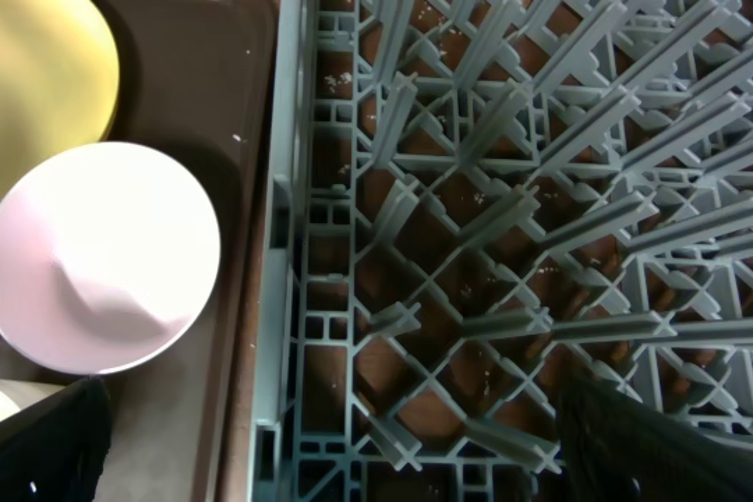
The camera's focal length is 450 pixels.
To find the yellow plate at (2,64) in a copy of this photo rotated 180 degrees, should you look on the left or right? right
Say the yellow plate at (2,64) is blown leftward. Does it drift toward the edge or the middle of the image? the edge
